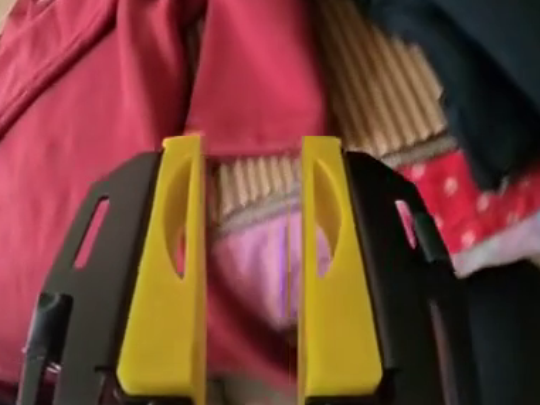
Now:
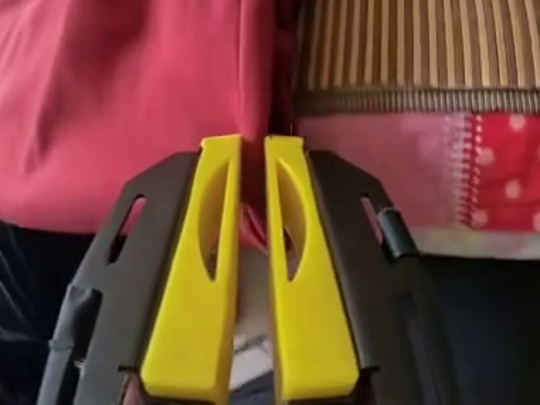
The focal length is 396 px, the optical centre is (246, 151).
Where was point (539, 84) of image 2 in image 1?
[424, 135]
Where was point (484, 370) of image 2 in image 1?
[479, 374]
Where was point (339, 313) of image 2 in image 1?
moved
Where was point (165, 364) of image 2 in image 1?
moved
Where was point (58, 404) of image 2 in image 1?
on the gripper
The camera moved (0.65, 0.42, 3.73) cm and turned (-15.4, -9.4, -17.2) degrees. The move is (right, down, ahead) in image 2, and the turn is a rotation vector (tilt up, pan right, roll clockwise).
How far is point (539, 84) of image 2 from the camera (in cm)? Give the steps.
In image 1: (424, 135)
Lens distortion: too large to triangulate
Estimated depth ≈ 16.0 cm
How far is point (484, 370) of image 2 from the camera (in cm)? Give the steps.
In image 1: (479, 374)
Lens distortion: too large to triangulate
Estimated depth ≈ 20.3 cm
